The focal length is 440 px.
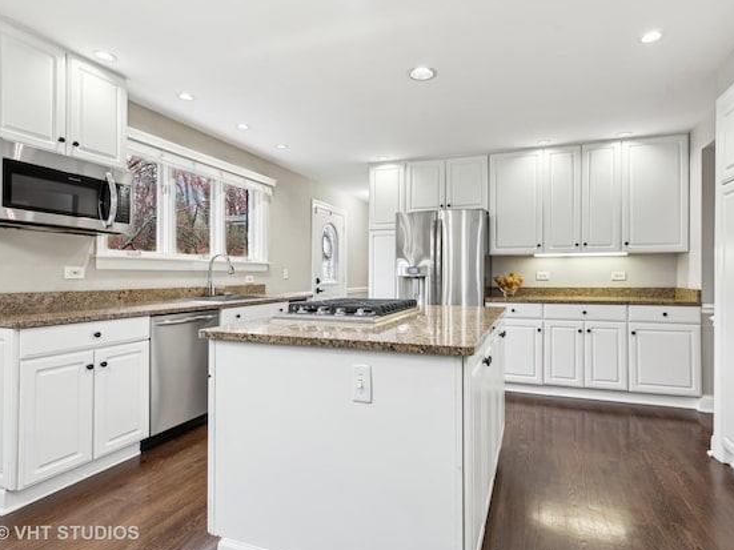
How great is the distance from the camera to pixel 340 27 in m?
2.36

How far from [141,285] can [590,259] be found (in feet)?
13.7

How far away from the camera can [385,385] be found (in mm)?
1483

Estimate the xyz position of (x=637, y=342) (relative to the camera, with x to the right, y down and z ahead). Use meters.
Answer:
(2.33, 0.59, 3.77)

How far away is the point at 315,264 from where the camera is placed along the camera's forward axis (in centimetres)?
594

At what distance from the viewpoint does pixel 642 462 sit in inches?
102

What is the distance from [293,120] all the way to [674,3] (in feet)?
8.65

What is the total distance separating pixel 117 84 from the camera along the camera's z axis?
9.53 ft

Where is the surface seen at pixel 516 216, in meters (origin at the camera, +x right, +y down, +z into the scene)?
(1.50, -0.59, 4.44)

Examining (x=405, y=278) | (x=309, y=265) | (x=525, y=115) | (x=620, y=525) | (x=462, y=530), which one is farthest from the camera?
(x=309, y=265)

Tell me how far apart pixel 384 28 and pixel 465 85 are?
90cm

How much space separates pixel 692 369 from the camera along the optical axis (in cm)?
363

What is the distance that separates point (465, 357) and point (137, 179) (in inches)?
125

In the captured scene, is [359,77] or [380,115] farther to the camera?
[380,115]

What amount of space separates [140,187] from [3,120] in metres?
1.25

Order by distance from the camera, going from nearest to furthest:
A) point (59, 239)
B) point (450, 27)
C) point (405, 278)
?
point (450, 27) → point (59, 239) → point (405, 278)

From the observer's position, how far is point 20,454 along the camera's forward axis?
209 cm

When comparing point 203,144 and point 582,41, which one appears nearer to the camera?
point 582,41

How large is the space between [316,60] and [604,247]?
3.09 m

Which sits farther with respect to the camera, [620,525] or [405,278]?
[405,278]

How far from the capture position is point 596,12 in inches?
86.2

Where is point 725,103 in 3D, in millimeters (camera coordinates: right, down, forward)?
(2075, -994, 2534)

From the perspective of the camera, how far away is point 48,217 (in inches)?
97.4
